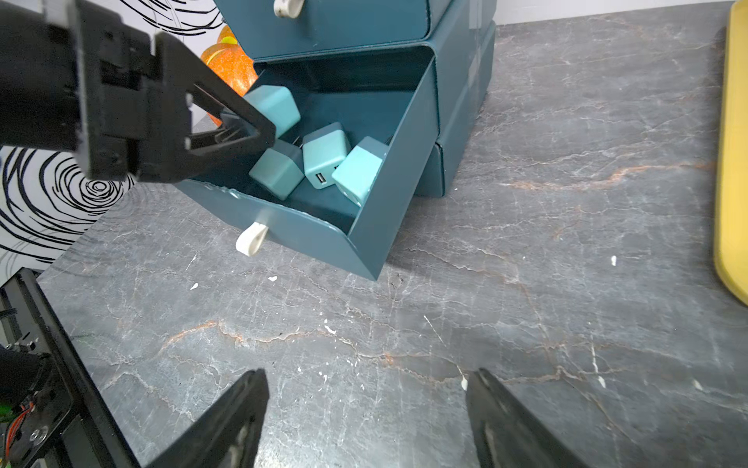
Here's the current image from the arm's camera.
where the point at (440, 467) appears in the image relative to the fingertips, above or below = Below
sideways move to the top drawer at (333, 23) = Left 26 mm
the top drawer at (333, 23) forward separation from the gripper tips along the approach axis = 170 mm
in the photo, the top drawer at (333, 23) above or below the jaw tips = Above
